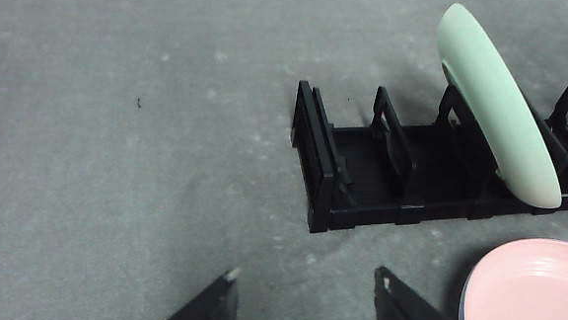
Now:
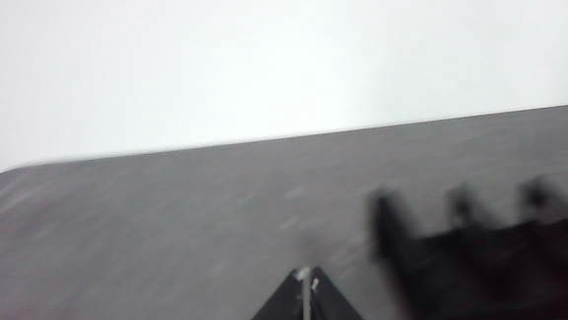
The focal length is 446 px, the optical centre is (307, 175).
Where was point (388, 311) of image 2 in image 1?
[291, 201]
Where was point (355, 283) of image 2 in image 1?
[265, 171]
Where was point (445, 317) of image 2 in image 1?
[339, 215]
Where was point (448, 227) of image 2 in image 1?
[361, 118]
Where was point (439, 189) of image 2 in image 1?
[361, 72]
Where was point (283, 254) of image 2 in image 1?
[197, 132]
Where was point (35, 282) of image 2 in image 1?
out of view
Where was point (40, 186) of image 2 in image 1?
out of view
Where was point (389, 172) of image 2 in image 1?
[315, 45]
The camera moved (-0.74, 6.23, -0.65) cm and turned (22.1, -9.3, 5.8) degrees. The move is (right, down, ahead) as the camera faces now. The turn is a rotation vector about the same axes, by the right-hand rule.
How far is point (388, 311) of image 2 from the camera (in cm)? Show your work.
Match in image 1: (291, 201)
Lens distortion: small
Corrected for the turn = (291, 201) rotated by (-22.1, 9.3, -5.8) degrees = (379, 386)
Disparity in y = 386 - 311 = 75 px
Pixels from centre = 386 - 175 = 211 px
Depth = (focal length * move down - pixels from centre * move ahead) / disparity = (446 * 6.23 - 211 * (-0.65)) / 75 = (2778.58 - (-137.15)) / 75 = 2915.73 / 75 = 38.9 cm
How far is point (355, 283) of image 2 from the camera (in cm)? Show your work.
Match in image 1: (265, 171)
Lens distortion: small
Corrected for the turn = (265, 171) rotated by (-22.1, 9.3, -5.8) degrees = (347, 352)
Disparity in y = 352 - 283 = 69 px
Pixels from centre = 352 - 175 = 177 px
Depth = (focal length * move down - pixels from centre * move ahead) / disparity = (446 * 6.23 - 177 * (-0.65)) / 69 = (2778.58 - (-115.05)) / 69 = 2893.63 / 69 = 41.9 cm
